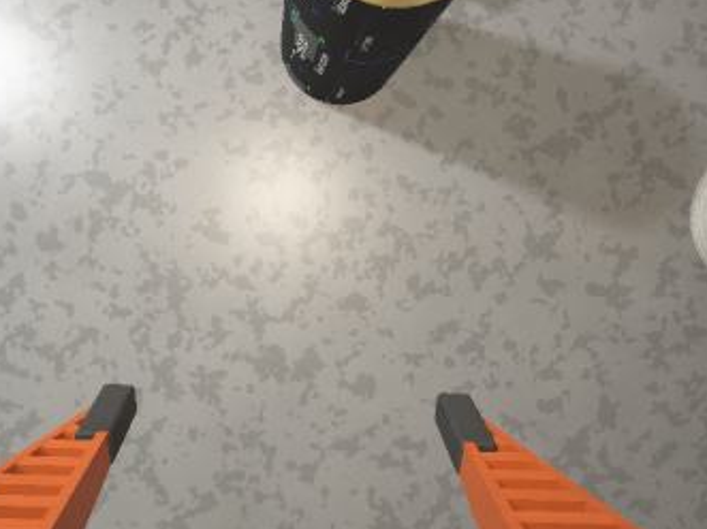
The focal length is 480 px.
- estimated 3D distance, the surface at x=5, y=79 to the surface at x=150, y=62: 80 mm.
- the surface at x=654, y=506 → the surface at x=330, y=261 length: 232 mm.
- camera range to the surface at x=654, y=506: 315 mm.
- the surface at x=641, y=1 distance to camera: 298 mm.
